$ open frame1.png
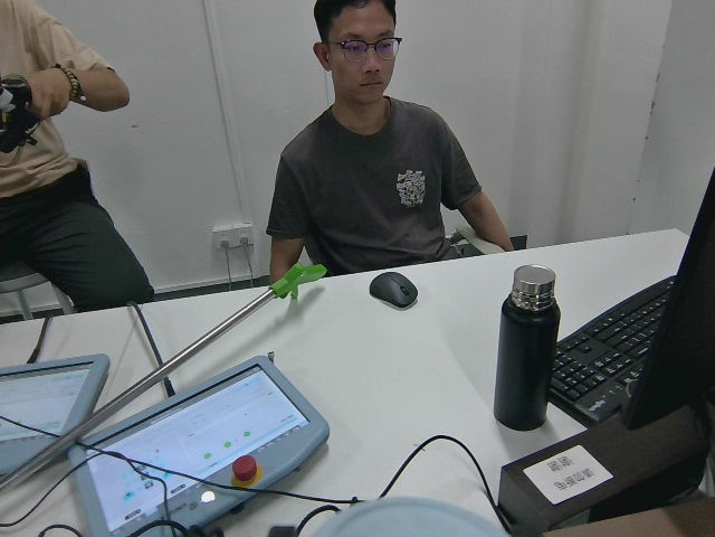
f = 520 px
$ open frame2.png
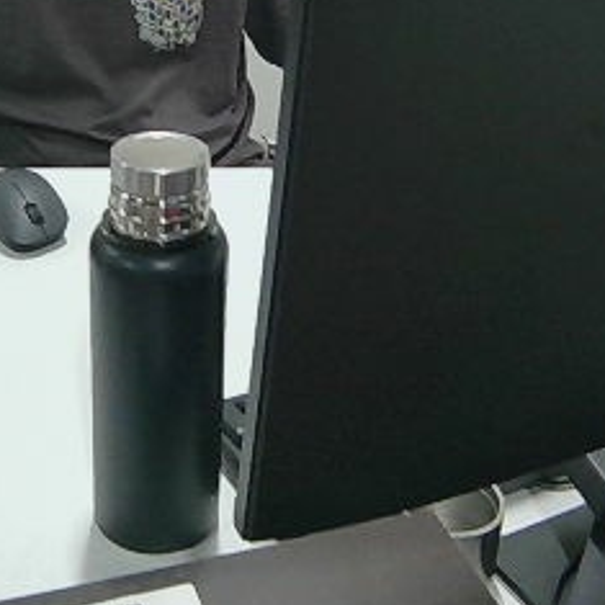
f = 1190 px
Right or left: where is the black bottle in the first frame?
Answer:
right
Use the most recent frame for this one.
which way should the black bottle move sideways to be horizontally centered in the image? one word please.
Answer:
right
